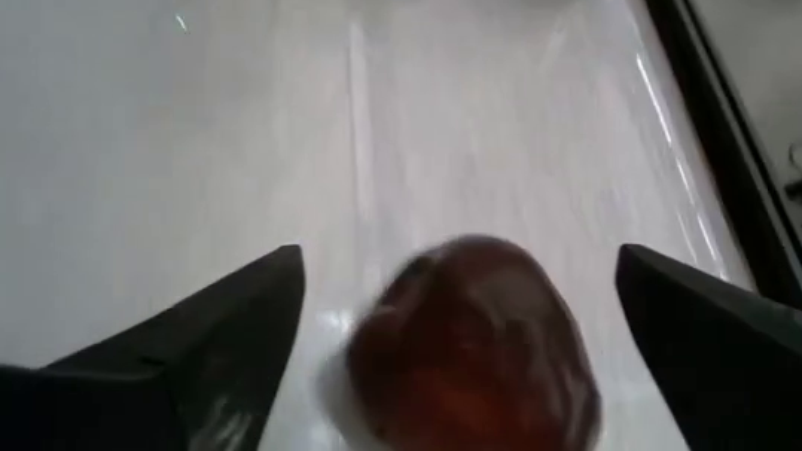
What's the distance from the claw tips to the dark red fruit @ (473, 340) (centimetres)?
2.9 centimetres
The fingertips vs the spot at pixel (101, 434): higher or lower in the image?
higher
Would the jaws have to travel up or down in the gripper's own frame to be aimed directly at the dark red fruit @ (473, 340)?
down
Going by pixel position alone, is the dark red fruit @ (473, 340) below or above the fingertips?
below
